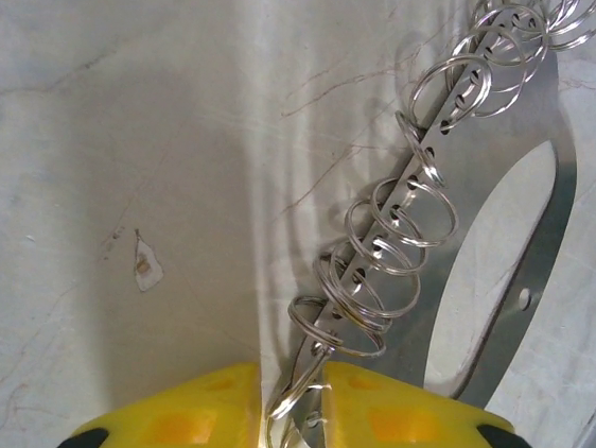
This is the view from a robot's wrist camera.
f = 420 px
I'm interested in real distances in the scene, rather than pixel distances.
need distance pixel (239, 45) to pixel (55, 79)
Reply in plain English. Answer: Approximately 36 mm.
need distance pixel (196, 53) to pixel (263, 123)
Reply in plain English. Answer: Approximately 20 mm.
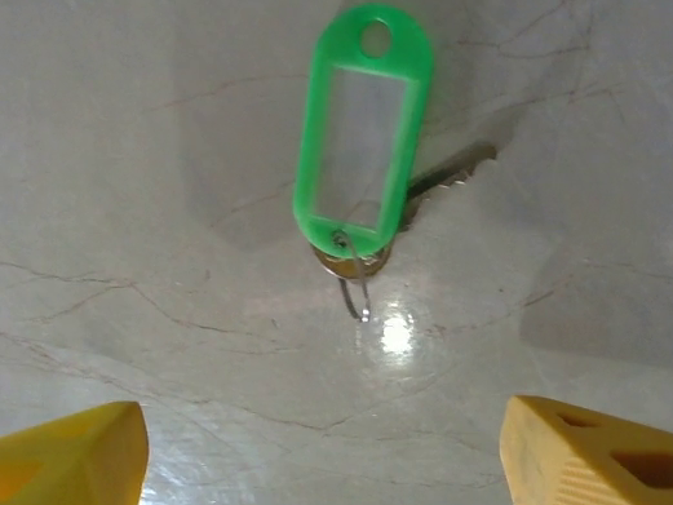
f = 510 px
need distance pixel (381, 230) to pixel (447, 57)
Reply in plain English. Answer: Approximately 35 mm.
need distance pixel (103, 363) to pixel (495, 300)
Reply in plain English. Answer: Approximately 111 mm.
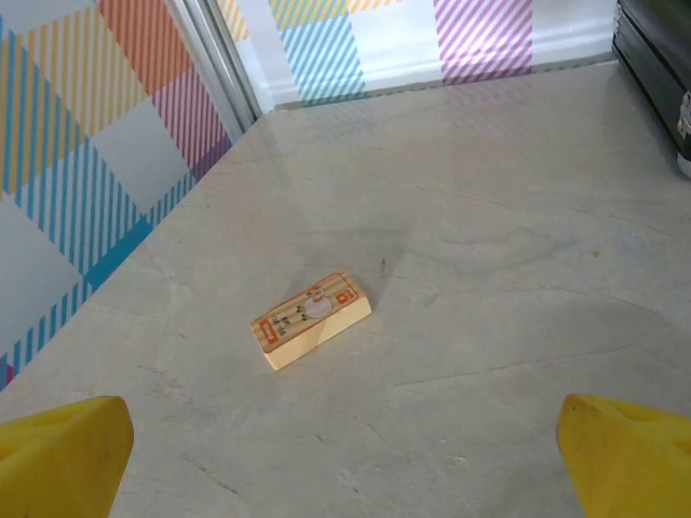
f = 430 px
need distance pixel (583, 130) to pixel (305, 260)
Reply in plain English. Answer: Approximately 219 mm.
need distance pixel (59, 50) to pixel (429, 80)
Reply in plain English. Answer: Approximately 350 mm.
